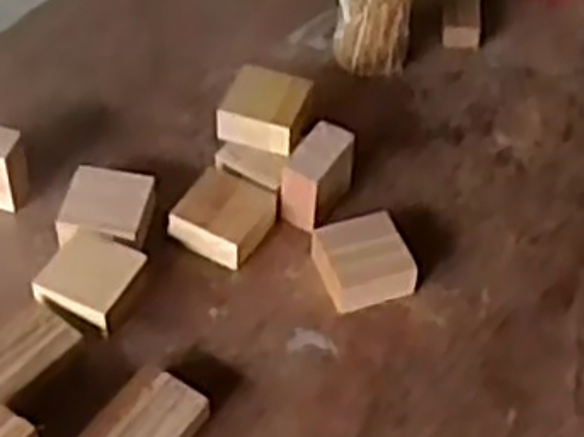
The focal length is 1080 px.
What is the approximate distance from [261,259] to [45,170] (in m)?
0.19

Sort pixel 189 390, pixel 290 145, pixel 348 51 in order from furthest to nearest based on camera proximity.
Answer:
pixel 348 51 → pixel 290 145 → pixel 189 390

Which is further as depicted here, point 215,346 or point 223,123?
point 223,123

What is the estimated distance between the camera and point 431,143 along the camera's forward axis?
918 mm

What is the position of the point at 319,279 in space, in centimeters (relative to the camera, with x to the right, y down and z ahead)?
(2.1, 4.6, 81.7)

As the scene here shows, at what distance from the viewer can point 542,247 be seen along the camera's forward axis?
0.84m

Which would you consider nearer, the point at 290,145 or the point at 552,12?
the point at 290,145

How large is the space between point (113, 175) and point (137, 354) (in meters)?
0.15

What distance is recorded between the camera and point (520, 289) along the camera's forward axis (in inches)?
32.10

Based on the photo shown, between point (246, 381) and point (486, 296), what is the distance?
19.5 cm

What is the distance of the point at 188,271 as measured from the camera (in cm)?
81.1

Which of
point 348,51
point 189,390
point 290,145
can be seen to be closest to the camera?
point 189,390

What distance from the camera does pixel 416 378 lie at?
0.76 metres

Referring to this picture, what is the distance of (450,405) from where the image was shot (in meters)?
0.75

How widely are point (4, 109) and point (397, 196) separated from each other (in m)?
0.33

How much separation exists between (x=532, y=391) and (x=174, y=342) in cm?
25.7

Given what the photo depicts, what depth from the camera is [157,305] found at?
0.79 metres

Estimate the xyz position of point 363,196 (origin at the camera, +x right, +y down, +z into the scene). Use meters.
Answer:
(0.057, -0.018, 0.866)

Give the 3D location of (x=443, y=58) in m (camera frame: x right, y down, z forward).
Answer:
(0.137, -0.144, 0.982)

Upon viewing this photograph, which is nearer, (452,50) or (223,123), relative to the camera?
(223,123)

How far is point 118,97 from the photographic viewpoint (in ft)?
3.01

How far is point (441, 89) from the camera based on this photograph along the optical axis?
96.1 centimetres

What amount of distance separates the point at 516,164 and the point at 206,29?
0.985ft
